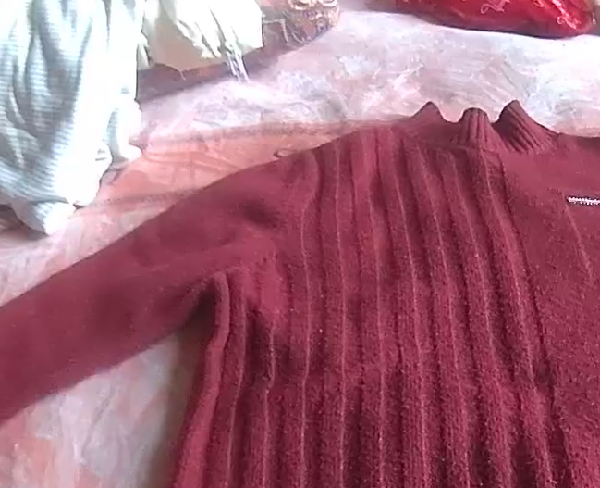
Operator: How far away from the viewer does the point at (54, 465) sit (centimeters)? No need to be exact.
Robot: Approximately 34 centimeters.
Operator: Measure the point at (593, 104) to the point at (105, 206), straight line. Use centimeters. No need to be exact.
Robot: About 55 centimeters, straight-line.
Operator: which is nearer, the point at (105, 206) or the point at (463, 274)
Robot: The point at (463, 274) is nearer the lens.
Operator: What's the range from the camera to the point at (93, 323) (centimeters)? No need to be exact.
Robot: Maybe 42 centimeters.
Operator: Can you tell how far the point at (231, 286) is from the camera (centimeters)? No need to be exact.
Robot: Its depth is about 40 centimeters.
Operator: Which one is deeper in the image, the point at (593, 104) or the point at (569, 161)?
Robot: the point at (593, 104)
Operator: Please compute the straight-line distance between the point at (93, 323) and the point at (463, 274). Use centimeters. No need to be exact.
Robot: Roughly 28 centimeters.
